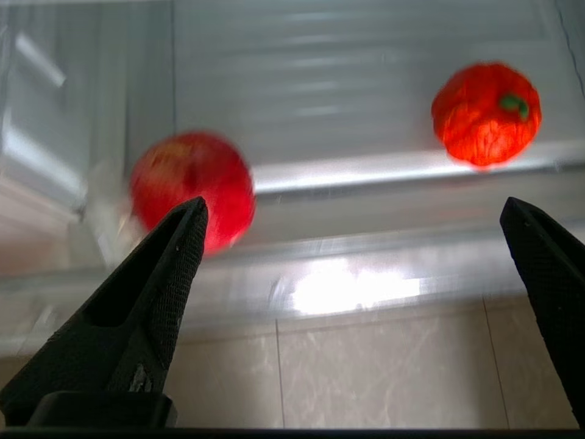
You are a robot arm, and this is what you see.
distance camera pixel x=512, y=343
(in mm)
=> 1052mm
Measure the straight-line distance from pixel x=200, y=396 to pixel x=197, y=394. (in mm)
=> 10mm
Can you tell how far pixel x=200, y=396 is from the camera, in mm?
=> 1057mm
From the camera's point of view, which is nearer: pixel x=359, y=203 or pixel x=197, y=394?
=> pixel x=359, y=203
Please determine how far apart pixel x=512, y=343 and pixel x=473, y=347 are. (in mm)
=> 110mm
